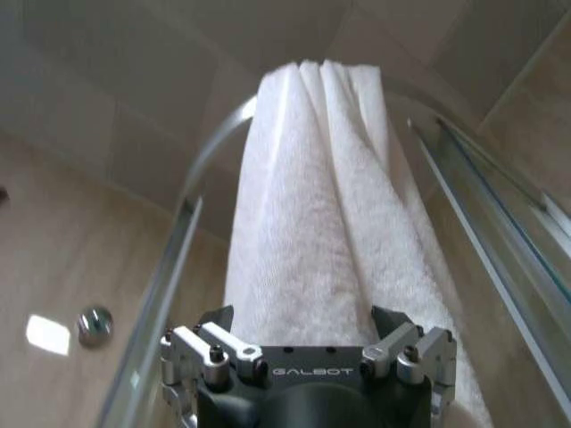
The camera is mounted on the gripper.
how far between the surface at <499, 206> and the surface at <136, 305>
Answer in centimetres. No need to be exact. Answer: Roughly 102 centimetres.
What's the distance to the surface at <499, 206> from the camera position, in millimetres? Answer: Somewhere near 462 millimetres.
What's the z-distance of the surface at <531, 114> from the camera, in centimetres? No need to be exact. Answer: Looks like 89 centimetres.
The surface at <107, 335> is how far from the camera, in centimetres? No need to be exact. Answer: Estimated at 87 centimetres.
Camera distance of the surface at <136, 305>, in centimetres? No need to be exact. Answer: Close to 97 centimetres.
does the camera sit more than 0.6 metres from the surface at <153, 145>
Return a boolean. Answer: true
